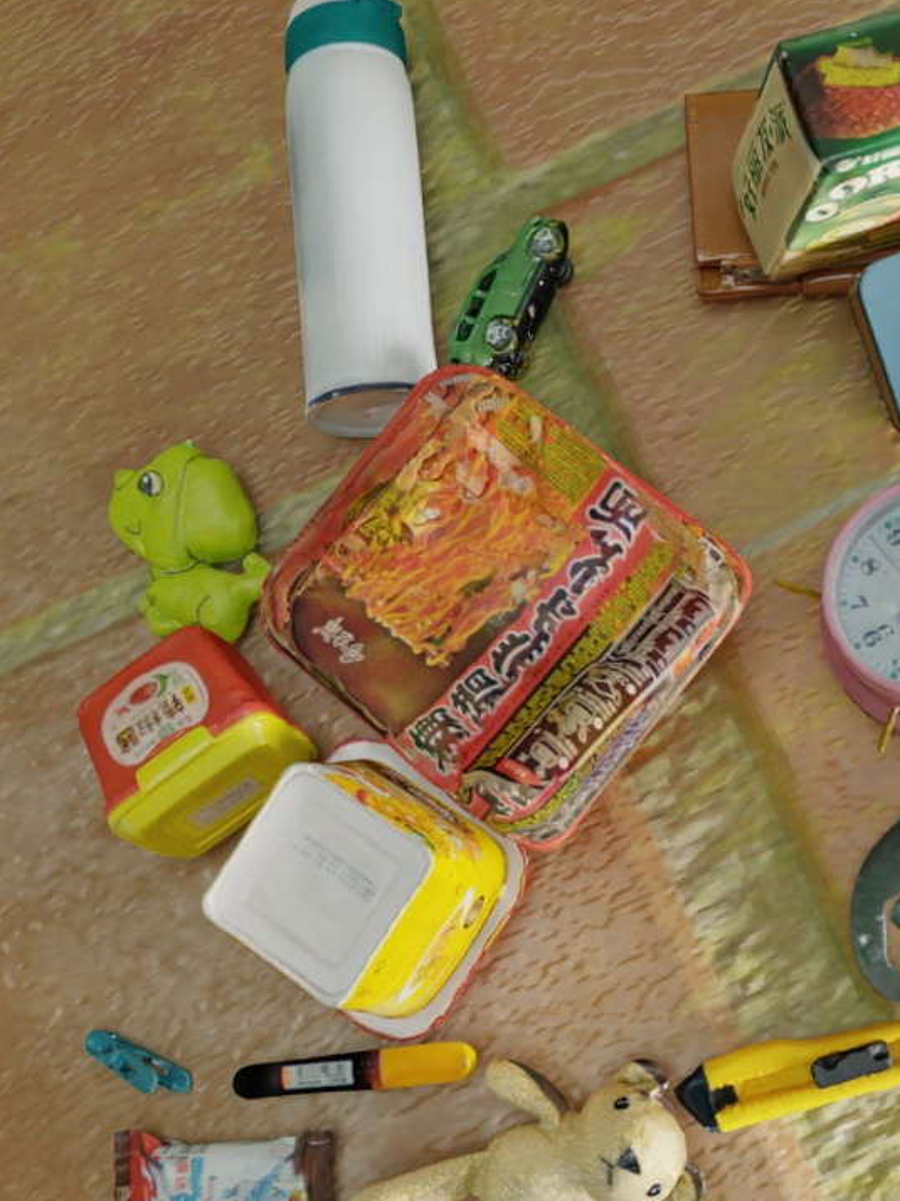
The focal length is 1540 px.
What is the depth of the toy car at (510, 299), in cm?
75.7
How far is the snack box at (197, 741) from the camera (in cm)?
73.0
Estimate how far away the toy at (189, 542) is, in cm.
77.1
